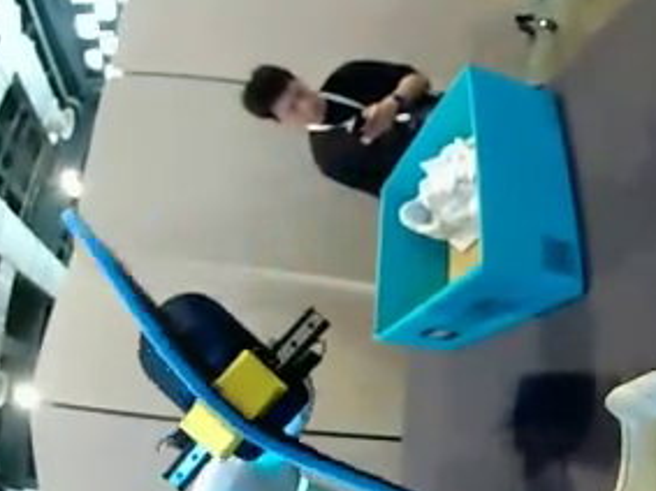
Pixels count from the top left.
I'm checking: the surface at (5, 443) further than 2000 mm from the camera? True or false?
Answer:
True
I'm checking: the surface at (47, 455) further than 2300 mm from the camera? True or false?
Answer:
False
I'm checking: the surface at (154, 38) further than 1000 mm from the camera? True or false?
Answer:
True
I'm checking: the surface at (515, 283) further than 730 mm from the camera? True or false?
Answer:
False
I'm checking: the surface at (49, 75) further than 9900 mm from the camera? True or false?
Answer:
False
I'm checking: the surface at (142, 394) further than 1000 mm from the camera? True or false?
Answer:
True
